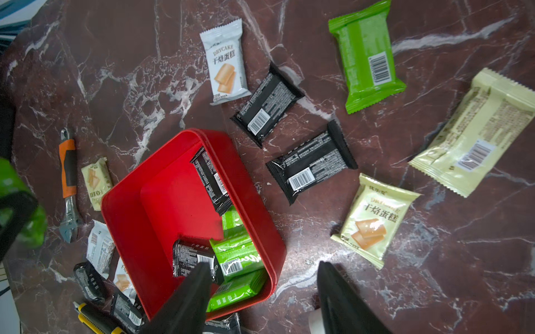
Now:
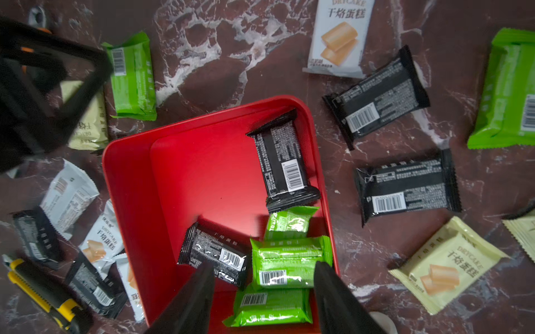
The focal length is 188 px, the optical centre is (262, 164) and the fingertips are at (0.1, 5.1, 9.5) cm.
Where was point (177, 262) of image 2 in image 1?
[174, 275]
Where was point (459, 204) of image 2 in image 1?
[354, 162]
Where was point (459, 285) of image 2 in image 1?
[387, 233]
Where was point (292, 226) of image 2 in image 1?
[238, 221]
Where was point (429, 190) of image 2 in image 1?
[327, 158]
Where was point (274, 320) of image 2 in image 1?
[233, 299]
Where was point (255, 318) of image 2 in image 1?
[220, 302]
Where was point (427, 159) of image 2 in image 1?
[318, 134]
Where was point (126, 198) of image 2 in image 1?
[122, 233]
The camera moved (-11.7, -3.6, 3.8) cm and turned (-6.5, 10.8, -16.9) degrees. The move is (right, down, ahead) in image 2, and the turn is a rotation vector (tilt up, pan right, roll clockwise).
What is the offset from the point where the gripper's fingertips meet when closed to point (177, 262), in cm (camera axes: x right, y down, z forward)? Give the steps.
In image 1: (174, 275)
Lens distortion: small
Corrected for the turn = (174, 275) rotated by (6.5, -10.8, 16.9) degrees = (104, 223)
Shift in x = 104 - 177 = -73 px
Pixels from centre = 104 - 262 = -158 px
Depth = (focal length · move right - pixels from centre · move ahead) / shift = (188 · (-11.7) - (-158) · 3.8) / (-73) = (-2199.6 - (-600.4)) / (-73) = -1599.2 / (-73) = 21.9 cm
Right of the camera ≈ -9.9 cm
Down from the camera ≈ 10.7 cm
From the fingertips = (right, down, depth) - fingertips = (-9.9, 10.7, 21.9) - (0.1, 5.1, 9.5) = (-10.0, 5.6, 12.4) cm
Between the fingers? no
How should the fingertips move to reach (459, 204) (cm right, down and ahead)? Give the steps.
In image 1: (354, 162)
Lens distortion: small
Corrected for the turn = (354, 162) rotated by (6.5, -10.8, 16.9) degrees = (314, 162)
Shift in x = 314 - 459 = -145 px
Pixels from centre = 314 - 262 = 52 px
Depth = (focal length · move right - pixels from centre · move ahead) / shift = (188 · (-11.7) - 52 · 3.8) / (-145) = (-2199.6 - 197.6) / (-145) = -2397.2 / (-145) = 16.5 cm
Right of the camera = (x - centre x) · depth / focal length = (459 - 262) · 16.5 / 188 = 17.3 cm
Down from the camera = (y - centre y) · depth / focal length = (204 - 164) · 16.5 / 188 = 3.5 cm
From the fingertips = (right, down, depth) - fingertips = (17.3, 3.5, 16.5) - (0.1, 5.1, 9.5) = (17.2, -1.6, 7.0) cm
Between the fingers? no
